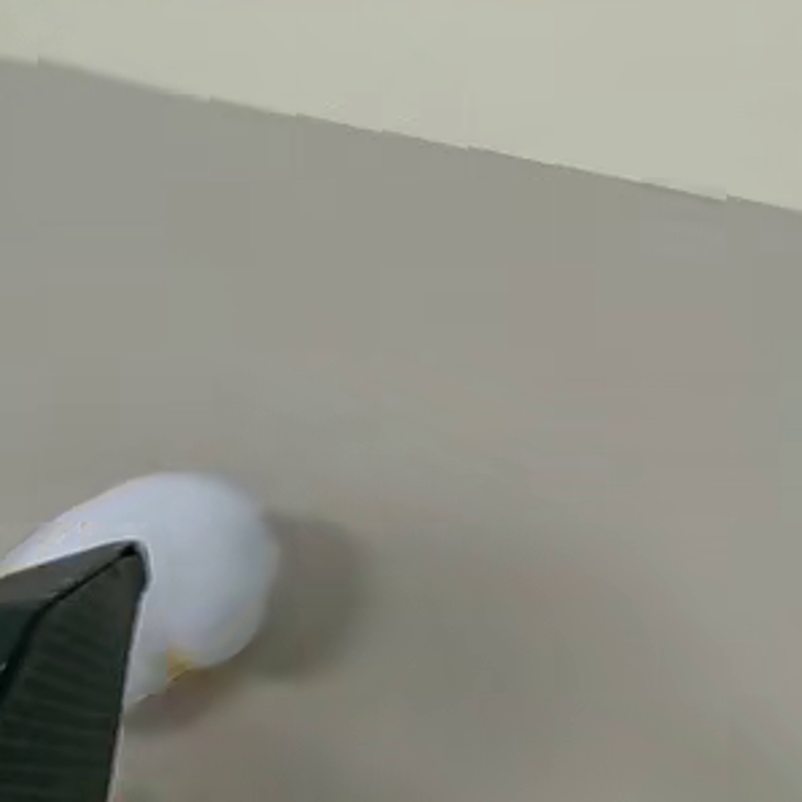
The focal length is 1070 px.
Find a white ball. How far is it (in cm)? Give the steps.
Location: (205, 539)
Endpoints: (92, 499), (236, 652)
Apparent size = √((236 − 92)² + (652 − 499)²) = 210 px
True size ≈ 4.9 cm
Depth = focal length × true size ÷ apparent size = 1070 × 4.9 ÷ 210 = 25.0 cm
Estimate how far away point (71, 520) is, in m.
0.246
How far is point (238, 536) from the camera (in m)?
0.242
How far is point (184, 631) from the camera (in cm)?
23.3
